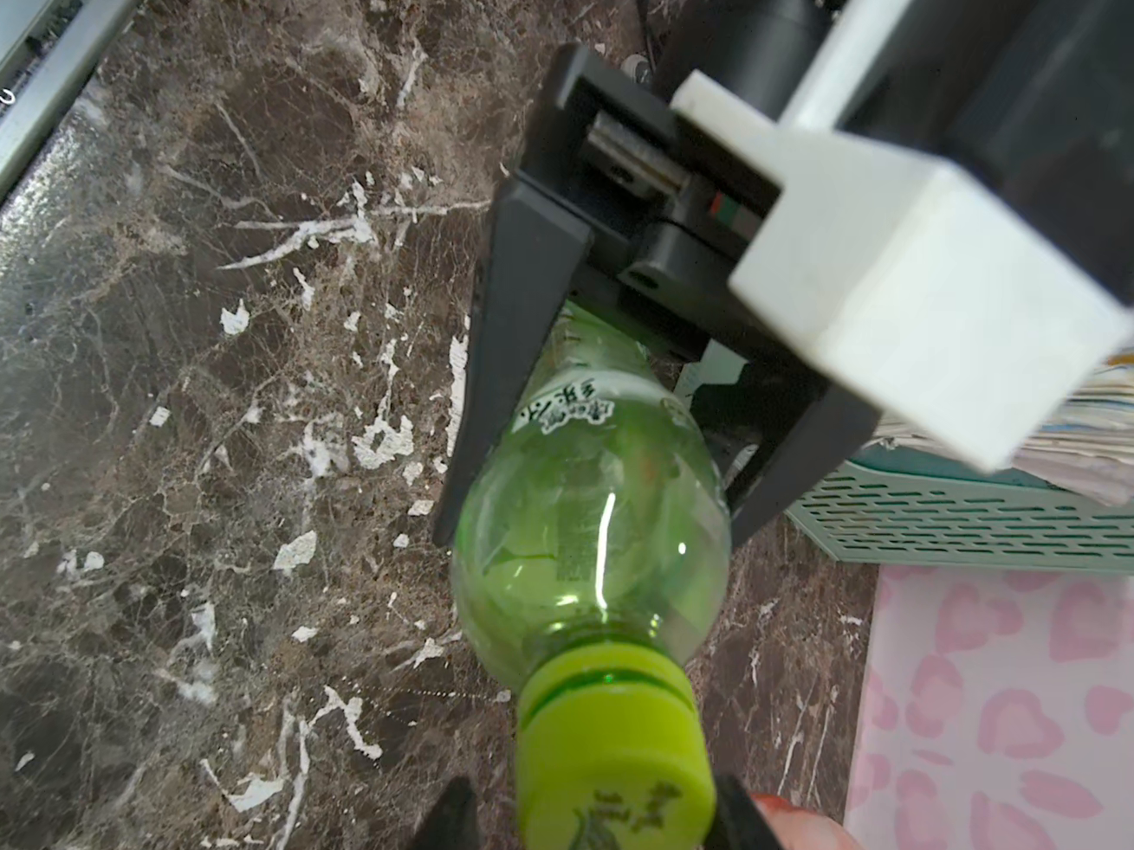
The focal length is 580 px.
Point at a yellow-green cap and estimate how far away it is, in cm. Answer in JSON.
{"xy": [615, 789], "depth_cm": 8.0}
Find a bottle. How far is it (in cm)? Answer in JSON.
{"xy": [592, 526], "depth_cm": 10.8}
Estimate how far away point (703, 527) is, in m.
0.118
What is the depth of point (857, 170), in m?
0.063
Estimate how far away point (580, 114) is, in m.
0.117
